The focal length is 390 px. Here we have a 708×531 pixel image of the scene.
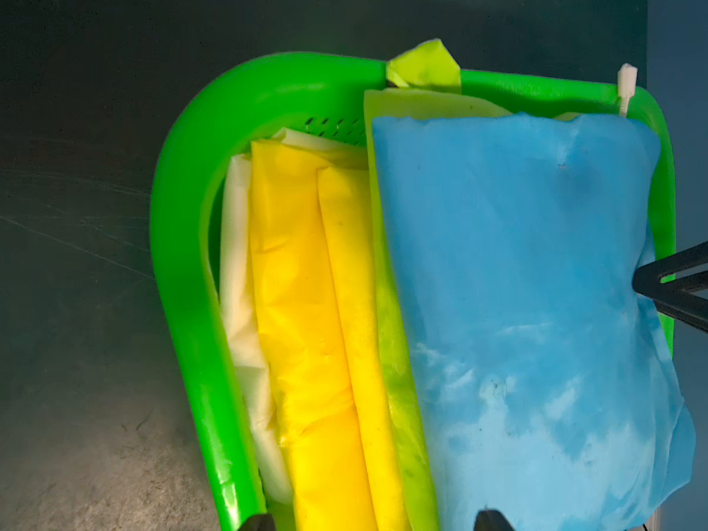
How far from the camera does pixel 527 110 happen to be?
209mm

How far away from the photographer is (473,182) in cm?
17.1

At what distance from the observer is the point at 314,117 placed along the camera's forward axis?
16.4cm

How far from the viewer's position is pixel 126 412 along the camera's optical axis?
0.689ft

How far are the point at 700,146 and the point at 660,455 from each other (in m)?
0.39

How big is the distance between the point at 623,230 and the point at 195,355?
0.24m

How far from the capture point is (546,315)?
0.19 m

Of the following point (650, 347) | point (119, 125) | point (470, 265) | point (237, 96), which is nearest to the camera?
point (237, 96)

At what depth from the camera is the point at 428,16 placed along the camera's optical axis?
28.5 cm

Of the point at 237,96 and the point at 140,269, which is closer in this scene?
the point at 237,96

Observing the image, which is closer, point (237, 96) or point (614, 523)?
point (237, 96)

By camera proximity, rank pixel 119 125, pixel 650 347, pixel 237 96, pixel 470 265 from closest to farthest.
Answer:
pixel 237 96, pixel 470 265, pixel 119 125, pixel 650 347

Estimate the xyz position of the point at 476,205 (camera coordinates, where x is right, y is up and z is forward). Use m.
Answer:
(0.055, 0.025, 0.173)

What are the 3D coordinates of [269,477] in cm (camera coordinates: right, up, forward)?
(-4.1, -9.8, 19.6)

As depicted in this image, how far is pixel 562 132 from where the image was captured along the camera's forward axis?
0.20 metres

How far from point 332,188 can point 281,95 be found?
46 mm

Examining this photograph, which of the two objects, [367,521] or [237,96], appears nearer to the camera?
[237,96]

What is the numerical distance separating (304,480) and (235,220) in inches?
4.70

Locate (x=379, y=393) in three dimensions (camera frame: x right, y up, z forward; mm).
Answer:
(13, -59, 193)

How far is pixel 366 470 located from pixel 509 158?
166mm

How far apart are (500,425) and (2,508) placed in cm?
23.2

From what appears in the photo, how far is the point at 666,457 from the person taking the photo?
0.25m

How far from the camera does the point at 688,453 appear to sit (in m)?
0.27
